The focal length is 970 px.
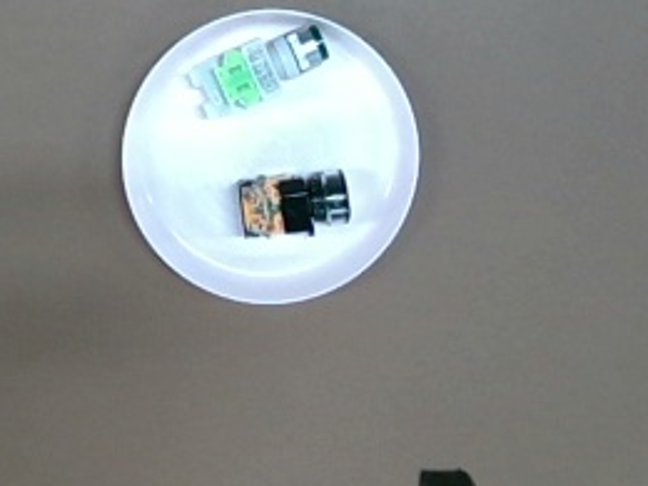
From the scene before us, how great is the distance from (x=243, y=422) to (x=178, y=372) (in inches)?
2.15

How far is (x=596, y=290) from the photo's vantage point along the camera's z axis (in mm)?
664

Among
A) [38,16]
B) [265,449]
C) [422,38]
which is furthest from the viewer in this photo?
[265,449]

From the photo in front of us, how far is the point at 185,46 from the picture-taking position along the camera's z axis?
22.66 inches

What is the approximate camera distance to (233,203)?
61.7cm

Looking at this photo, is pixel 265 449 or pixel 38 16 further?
pixel 265 449

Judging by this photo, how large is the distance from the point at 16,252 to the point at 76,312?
0.055 metres

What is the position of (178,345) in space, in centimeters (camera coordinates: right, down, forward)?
(-9.6, 6.6, 63.3)

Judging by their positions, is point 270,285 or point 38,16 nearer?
point 38,16

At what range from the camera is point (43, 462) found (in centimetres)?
63.7

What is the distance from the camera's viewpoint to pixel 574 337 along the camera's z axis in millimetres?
669

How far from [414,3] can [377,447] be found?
29.2 cm

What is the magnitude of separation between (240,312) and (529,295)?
0.189m

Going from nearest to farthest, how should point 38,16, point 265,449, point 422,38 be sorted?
point 38,16 < point 422,38 < point 265,449

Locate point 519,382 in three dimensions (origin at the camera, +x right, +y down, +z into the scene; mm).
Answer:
(126, 90, 670)

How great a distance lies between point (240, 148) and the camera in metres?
0.610

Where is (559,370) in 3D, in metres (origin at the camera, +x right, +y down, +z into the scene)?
(0.152, 0.082, 0.672)

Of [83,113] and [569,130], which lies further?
[569,130]

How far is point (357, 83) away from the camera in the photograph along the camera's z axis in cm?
60.8

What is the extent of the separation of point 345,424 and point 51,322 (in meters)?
0.205

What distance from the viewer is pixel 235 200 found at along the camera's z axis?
24.24 inches

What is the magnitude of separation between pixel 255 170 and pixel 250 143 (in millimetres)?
18

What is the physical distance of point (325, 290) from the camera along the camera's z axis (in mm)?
619
